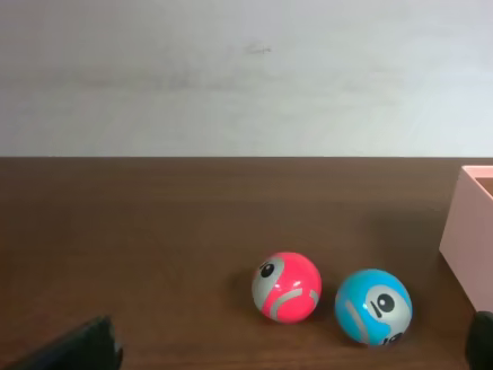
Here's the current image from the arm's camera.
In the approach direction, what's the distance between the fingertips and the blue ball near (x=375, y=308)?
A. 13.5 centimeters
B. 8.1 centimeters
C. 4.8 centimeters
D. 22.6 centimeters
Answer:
A.
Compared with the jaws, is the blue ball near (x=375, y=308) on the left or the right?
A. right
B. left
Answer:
A.
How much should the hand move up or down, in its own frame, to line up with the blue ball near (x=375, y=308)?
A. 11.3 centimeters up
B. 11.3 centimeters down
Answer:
B.
